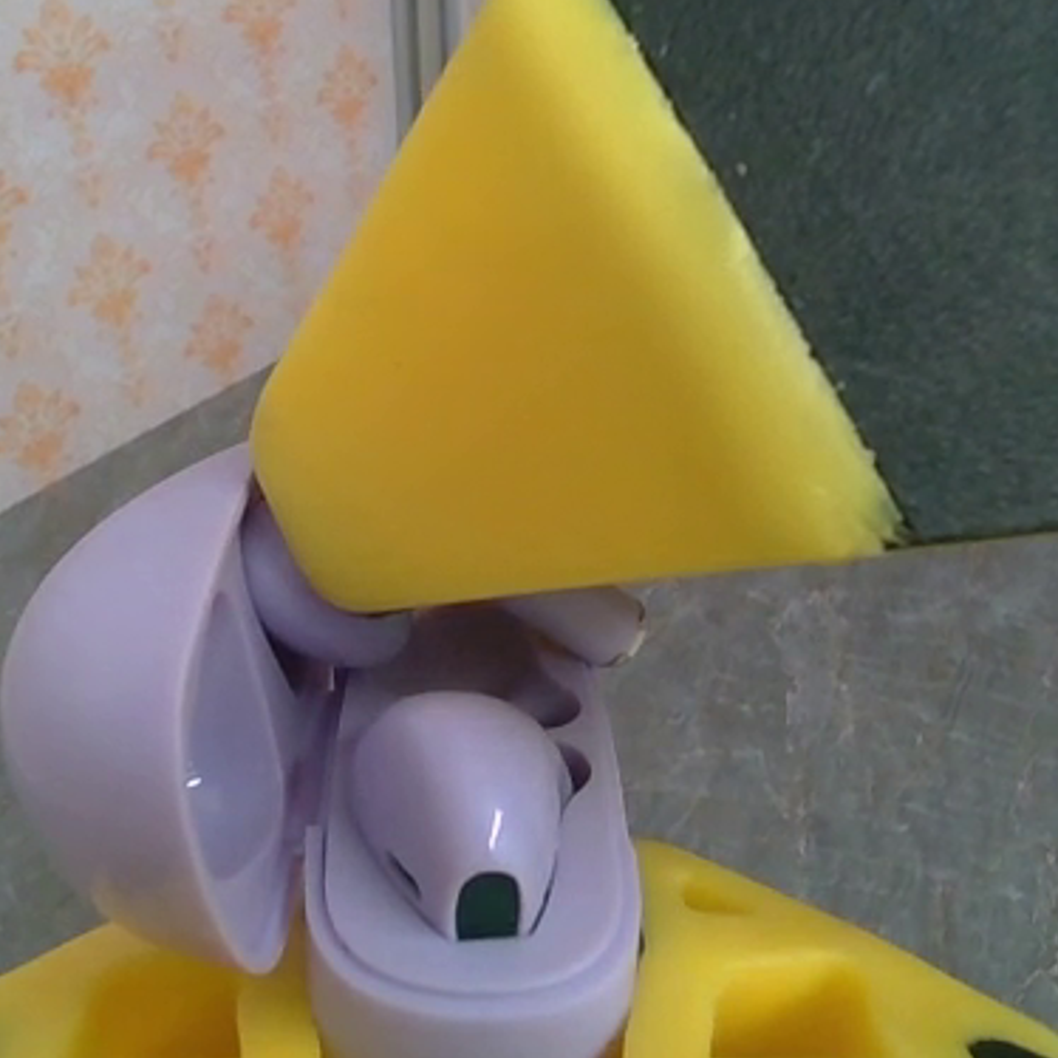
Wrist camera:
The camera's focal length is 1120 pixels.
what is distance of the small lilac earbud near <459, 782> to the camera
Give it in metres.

about 0.062 metres

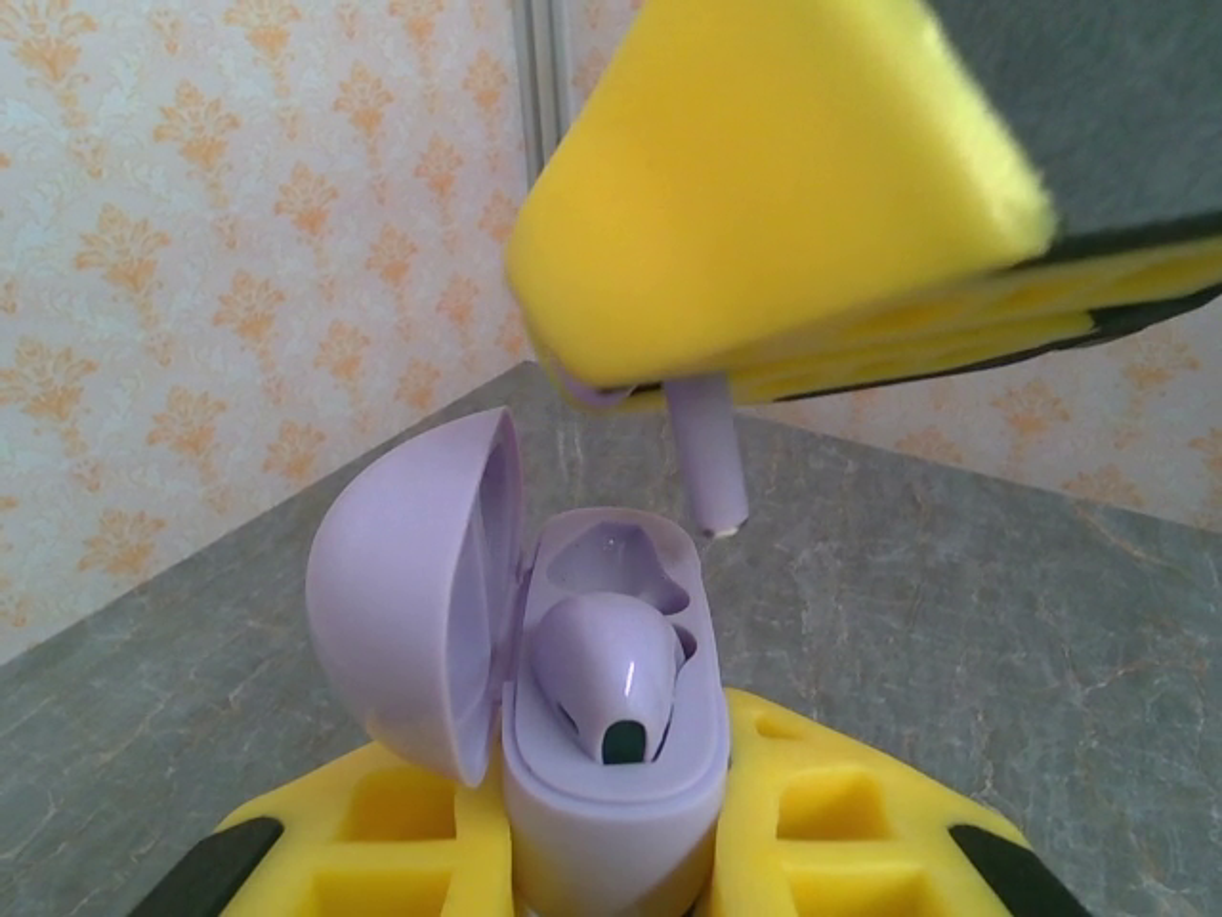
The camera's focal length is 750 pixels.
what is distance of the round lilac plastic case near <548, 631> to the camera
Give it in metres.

about 0.068 metres

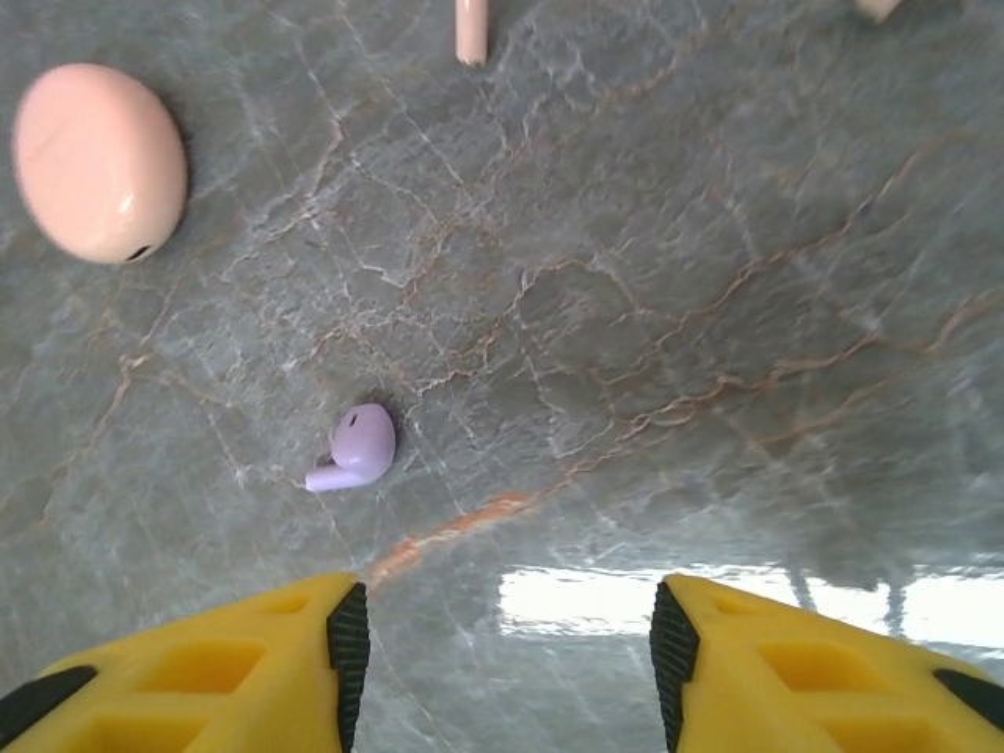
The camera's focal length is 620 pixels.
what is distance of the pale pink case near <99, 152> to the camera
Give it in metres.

about 0.148 metres

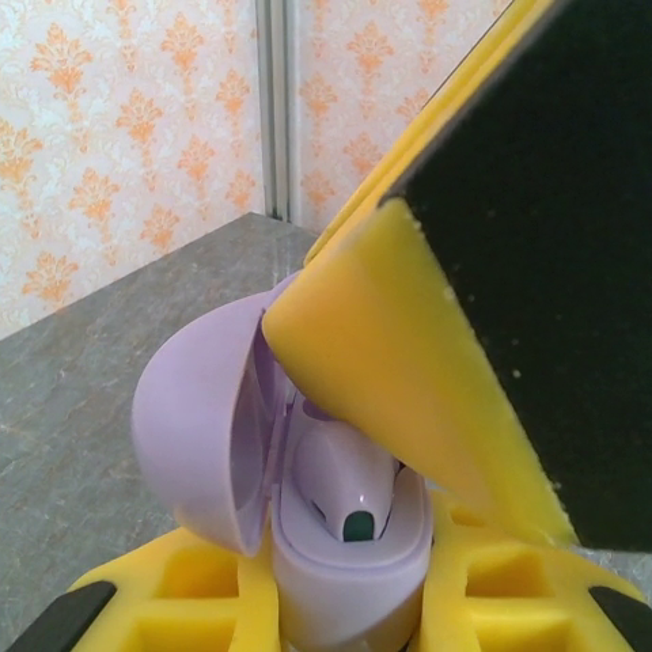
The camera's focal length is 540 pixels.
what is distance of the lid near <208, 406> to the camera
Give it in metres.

about 0.059 metres

